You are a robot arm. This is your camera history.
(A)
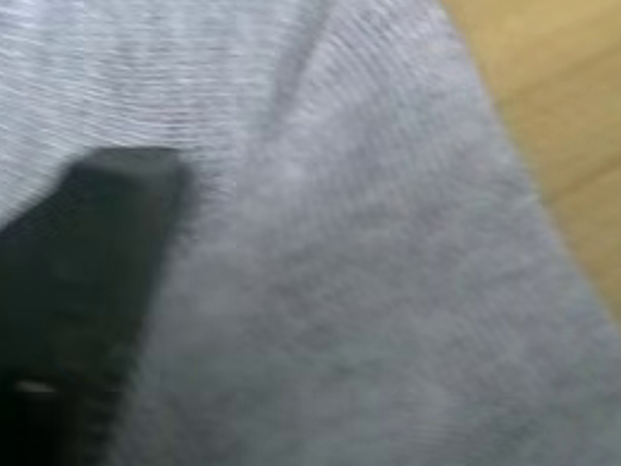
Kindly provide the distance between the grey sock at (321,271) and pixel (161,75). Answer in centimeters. 3.0 cm
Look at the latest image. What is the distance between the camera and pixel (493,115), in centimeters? 11.3 cm
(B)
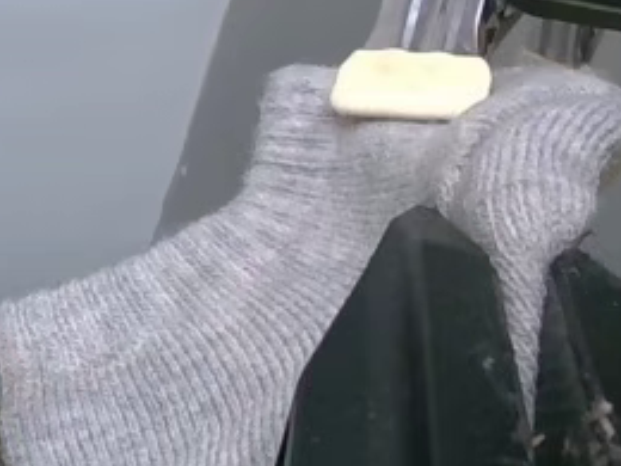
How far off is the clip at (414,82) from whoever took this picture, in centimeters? 11.9 cm
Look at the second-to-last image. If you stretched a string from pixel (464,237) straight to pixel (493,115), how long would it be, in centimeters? 1.9 cm
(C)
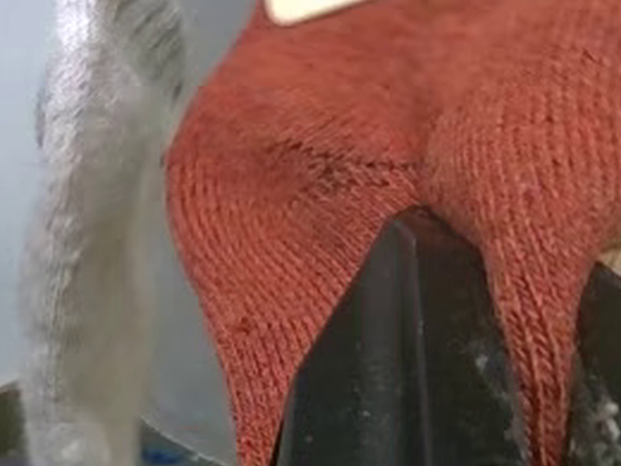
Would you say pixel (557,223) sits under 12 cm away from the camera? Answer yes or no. Yes
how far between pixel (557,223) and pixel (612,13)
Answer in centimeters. 3.1 cm
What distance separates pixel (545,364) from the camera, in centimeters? 6.9 cm
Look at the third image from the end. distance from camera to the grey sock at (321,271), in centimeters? 9.9 cm
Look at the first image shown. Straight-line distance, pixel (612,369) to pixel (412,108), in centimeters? 3.8 cm
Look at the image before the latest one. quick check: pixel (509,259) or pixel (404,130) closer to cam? Pixel (509,259)
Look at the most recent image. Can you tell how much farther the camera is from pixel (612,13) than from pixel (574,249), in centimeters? 2.0 cm
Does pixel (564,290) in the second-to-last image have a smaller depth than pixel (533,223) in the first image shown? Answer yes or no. Yes
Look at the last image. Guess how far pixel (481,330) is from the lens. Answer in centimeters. 6.7 cm
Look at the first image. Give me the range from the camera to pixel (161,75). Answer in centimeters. 10.9 cm
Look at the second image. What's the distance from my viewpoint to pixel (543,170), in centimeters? 8.8 cm
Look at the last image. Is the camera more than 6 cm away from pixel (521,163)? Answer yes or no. Yes
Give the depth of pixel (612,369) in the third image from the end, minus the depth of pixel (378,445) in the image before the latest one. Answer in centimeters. 3.1 cm
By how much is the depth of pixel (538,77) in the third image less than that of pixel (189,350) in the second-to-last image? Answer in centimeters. 2.1 cm
